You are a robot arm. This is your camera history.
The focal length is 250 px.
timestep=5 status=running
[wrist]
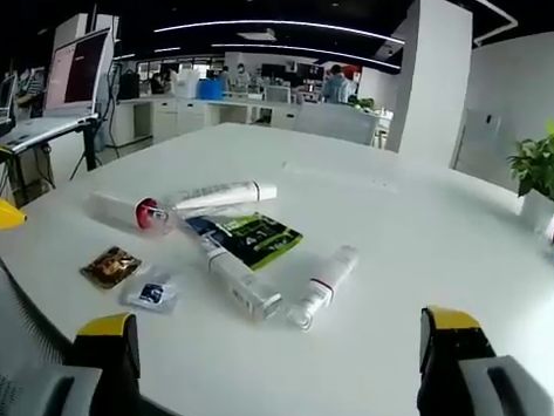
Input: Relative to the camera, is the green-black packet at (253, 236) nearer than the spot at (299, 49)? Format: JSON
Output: {"value": true}
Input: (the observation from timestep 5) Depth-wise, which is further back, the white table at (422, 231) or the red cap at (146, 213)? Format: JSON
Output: {"value": "white table"}
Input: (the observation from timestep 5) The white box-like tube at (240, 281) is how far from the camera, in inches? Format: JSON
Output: {"value_in": 8.7}
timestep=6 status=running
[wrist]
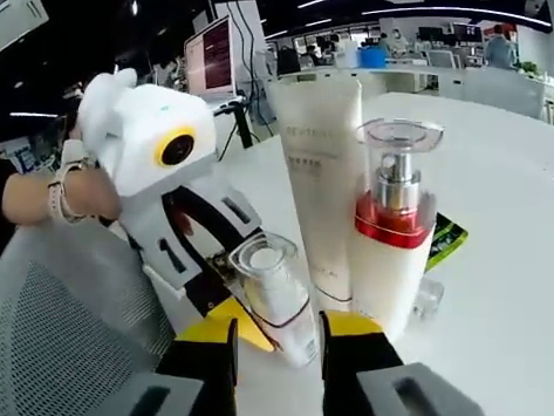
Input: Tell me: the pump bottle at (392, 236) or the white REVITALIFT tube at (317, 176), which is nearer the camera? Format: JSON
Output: {"value": "pump bottle"}
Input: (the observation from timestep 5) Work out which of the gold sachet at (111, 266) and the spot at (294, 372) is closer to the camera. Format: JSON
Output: {"value": "spot at (294, 372)"}
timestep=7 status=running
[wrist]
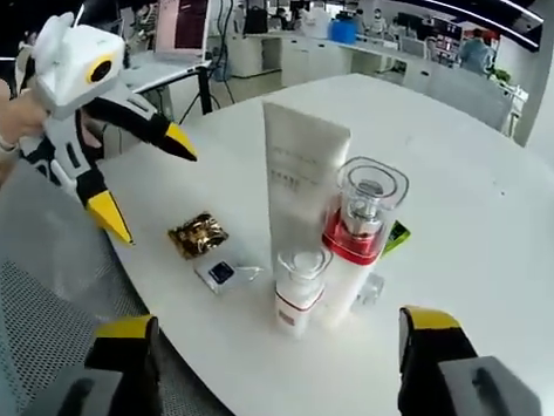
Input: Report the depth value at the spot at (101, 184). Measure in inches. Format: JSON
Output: {"value_in": 6.4}
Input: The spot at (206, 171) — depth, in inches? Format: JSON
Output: {"value_in": 16.0}
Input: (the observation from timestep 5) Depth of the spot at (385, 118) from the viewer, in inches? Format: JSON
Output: {"value_in": 164.2}
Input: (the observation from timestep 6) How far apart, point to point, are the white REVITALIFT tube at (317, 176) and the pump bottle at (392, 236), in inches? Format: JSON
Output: {"value_in": 2.1}
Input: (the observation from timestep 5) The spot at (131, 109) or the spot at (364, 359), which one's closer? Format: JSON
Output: {"value": "spot at (364, 359)"}
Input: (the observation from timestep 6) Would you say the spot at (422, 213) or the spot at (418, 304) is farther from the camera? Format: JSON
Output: {"value": "spot at (418, 304)"}
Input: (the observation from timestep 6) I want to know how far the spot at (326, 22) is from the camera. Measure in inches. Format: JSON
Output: {"value_in": 161.2}
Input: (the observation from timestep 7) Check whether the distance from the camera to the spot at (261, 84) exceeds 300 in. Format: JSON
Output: {"value": false}
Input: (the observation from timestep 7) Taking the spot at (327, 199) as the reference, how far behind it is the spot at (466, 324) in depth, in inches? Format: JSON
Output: {"value_in": 2.2}
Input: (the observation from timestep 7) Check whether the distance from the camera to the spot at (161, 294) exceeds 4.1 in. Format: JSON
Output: {"value": true}
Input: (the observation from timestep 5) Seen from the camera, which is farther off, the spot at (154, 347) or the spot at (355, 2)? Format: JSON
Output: {"value": "spot at (355, 2)"}
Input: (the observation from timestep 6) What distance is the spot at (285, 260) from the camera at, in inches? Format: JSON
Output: {"value_in": 4.4}
